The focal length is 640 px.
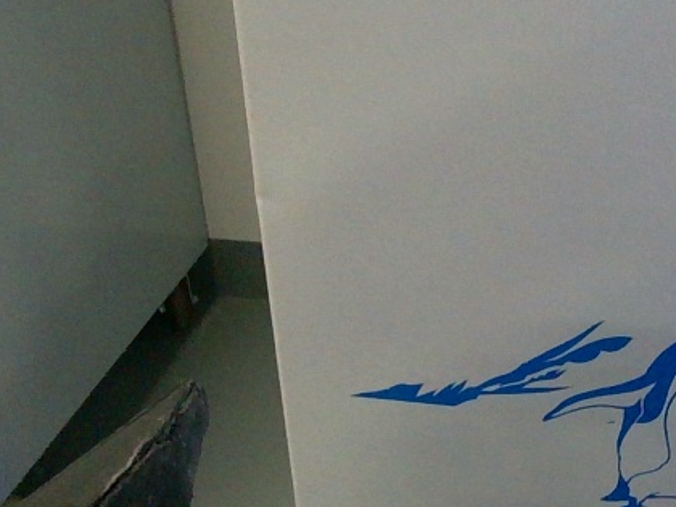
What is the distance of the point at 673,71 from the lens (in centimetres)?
19.4

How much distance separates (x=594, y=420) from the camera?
0.261 meters

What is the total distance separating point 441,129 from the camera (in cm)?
22.0

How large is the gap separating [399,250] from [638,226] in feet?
0.287

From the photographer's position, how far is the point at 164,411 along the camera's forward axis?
0.294ft

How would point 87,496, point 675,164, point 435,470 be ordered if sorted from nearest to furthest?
1. point 87,496
2. point 675,164
3. point 435,470

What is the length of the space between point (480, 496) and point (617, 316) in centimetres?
11.9

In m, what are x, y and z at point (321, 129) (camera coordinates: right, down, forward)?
(-0.005, -0.044, 0.231)

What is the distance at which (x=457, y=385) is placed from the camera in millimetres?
271

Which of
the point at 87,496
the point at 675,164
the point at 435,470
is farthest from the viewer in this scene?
the point at 435,470

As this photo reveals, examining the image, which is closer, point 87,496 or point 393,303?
point 87,496

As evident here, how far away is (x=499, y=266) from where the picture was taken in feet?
0.787

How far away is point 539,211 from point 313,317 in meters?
0.104

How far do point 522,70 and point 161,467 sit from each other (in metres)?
0.169

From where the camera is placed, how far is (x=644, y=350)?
24.2 cm

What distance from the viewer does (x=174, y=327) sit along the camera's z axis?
947 mm

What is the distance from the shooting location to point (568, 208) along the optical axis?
22.2 centimetres

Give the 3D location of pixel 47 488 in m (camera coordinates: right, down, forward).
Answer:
(-0.033, 0.027, 0.076)

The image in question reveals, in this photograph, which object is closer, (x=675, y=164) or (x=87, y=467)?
(x=87, y=467)

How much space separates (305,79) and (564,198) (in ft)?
0.325

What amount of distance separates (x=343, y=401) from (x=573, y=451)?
105 millimetres

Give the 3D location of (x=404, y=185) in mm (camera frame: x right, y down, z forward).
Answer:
(25, -24, 233)
